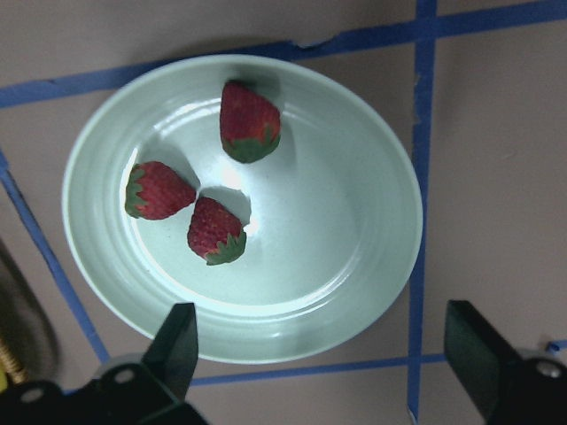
How far back from the lens is the surface at (319,45)?
A. 9.8 centimeters B. 19.8 centimeters C. 4.9 centimeters D. 2.4 centimeters
-> B
Where along the depth axis is the surface at (488,40), counting from the camera?
A. 19.7 centimeters B. 107.2 centimeters C. 34.7 centimeters D. 61.0 centimeters
-> A
From where the camera is, is the surface at (450,275) the more distant one compared to the surface at (257,157)?
A. Yes B. No
-> A
